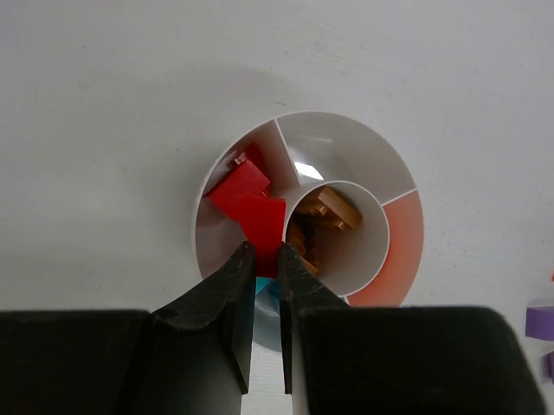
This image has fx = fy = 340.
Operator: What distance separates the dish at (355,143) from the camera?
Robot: Close to 0.219 meters.
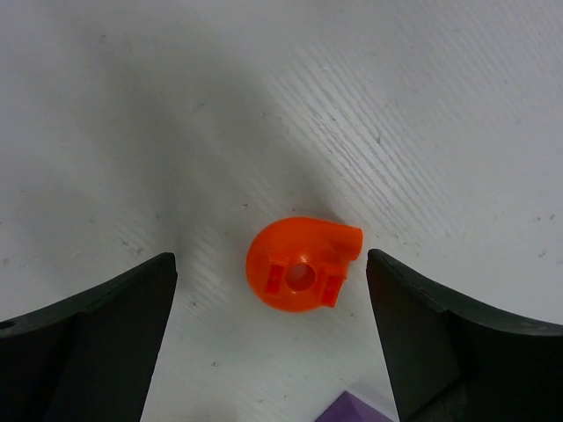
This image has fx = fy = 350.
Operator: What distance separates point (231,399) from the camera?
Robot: Close to 0.179 meters.
